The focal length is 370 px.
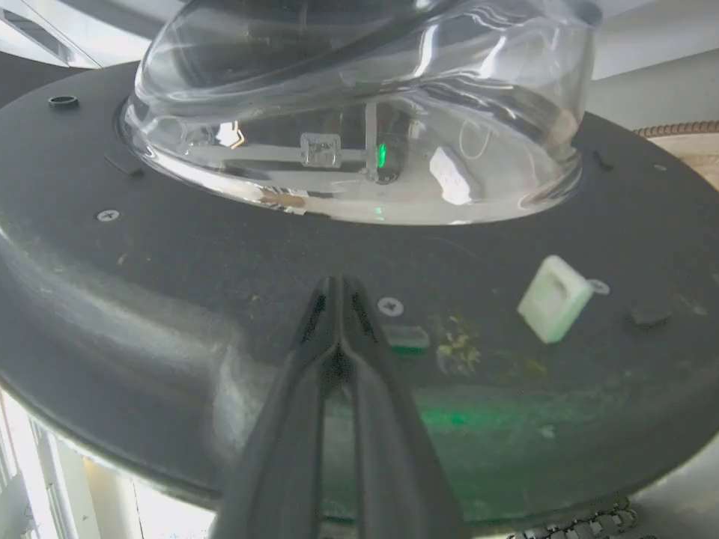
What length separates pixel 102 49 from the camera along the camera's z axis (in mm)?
370

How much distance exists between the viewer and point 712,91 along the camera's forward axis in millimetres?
454

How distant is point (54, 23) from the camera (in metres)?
0.295

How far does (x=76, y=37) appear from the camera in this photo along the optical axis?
0.328 m

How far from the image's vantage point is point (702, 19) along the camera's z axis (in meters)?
0.329

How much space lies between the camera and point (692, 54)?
0.422m

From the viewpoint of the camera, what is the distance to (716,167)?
16.49 inches

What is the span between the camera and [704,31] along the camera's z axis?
0.354 meters
